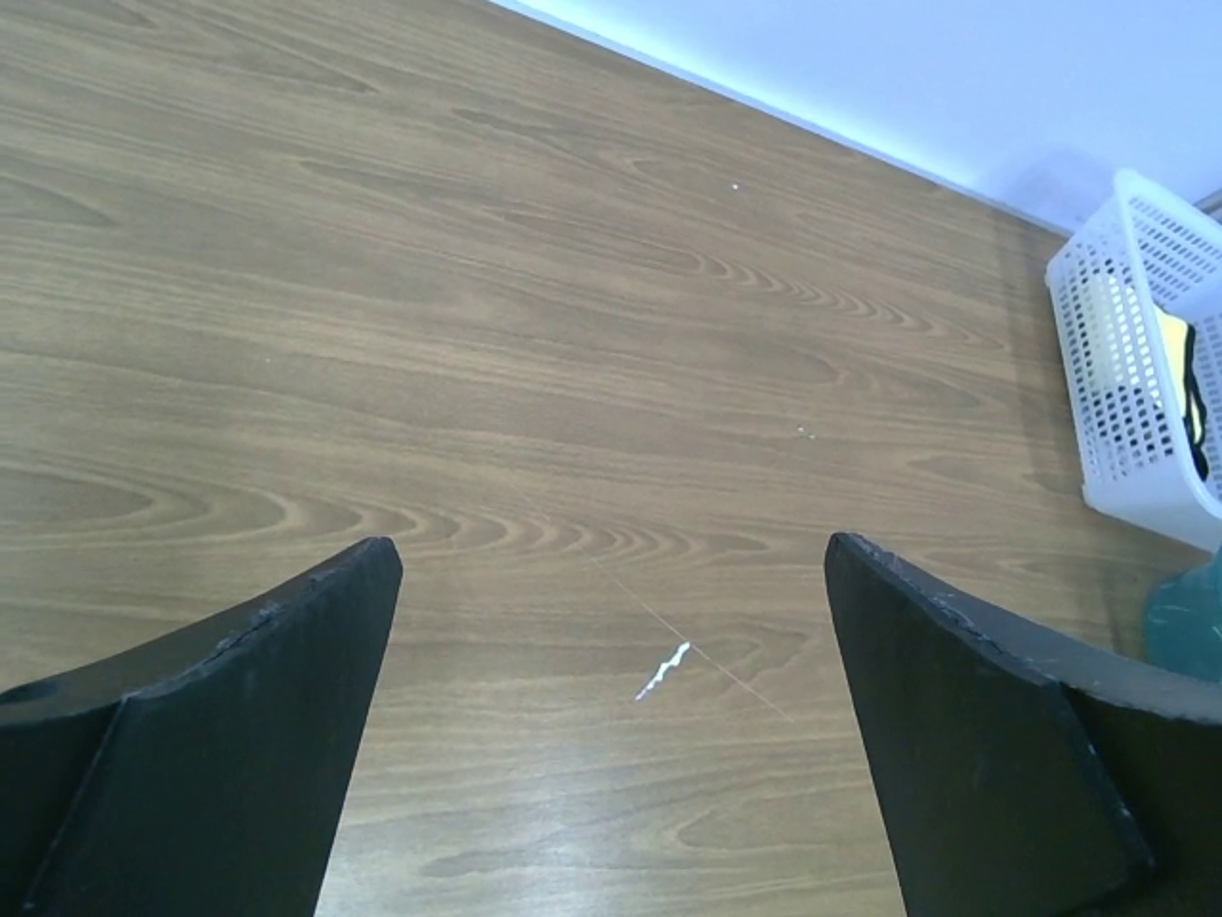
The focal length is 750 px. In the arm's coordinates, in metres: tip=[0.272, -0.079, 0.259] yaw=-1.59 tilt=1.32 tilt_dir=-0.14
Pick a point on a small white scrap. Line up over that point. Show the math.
Small white scrap: at (673, 663)
Where the gripper would land: (390, 676)
Gap right in the picture ≈ 0.158 m
Gap up in the picture ≈ 0.013 m
Picture right, in the arm's axes = (cos(yaw), sin(yaw)) = (cos(-1.59), sin(-1.59)) = (-0.019, -1.000)
Picture up, in the arm's axes = (-sin(yaw), cos(yaw)) = (1.000, -0.019)
Move = gap right × picture right + gap up × picture up = 0.158 × (-0.019, -1.000) + 0.013 × (1.000, -0.019) = (0.010, -0.158) m
Target = tip + move = (0.272, -0.079) + (0.010, -0.158) = (0.282, -0.237) m
Distance to move = √(0.010² + (-0.158)²) = 0.158 m
Lined up already (within 0.02 m)? 0.158 ≥ 0.02, so no
